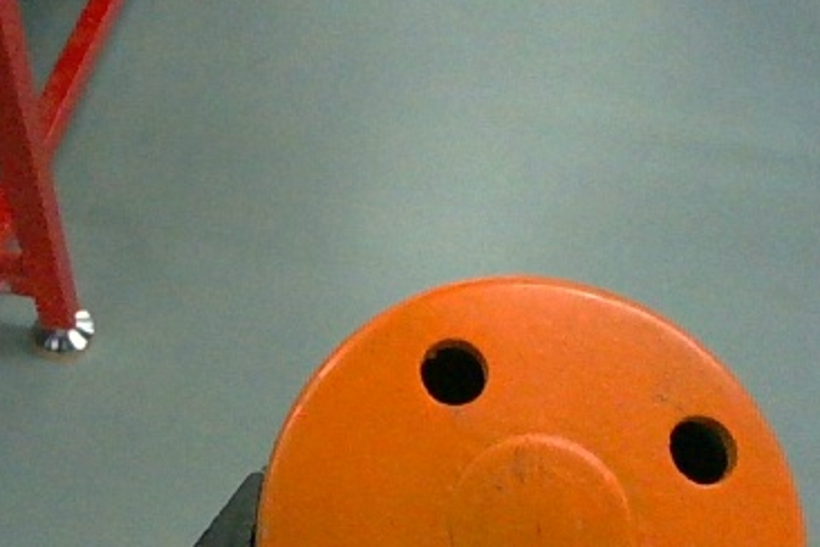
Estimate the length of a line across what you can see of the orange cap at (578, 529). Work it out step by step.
Real span ≈ 4.5 cm
Edges: (258, 529), (800, 529)
Apparent span = 800 - 258 = 542 px
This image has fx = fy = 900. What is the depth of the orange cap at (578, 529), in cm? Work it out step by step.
Depth = focal length * real span / apparent span = 900 * 4.5 / 542 = 7.5 cm
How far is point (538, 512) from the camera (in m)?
0.071
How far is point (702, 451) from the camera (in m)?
0.078
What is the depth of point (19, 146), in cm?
92.1
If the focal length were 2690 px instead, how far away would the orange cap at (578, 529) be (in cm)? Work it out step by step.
Depth = focal length * real span / apparent span = 2690 * 4.5 / 542 = 22.3 cm
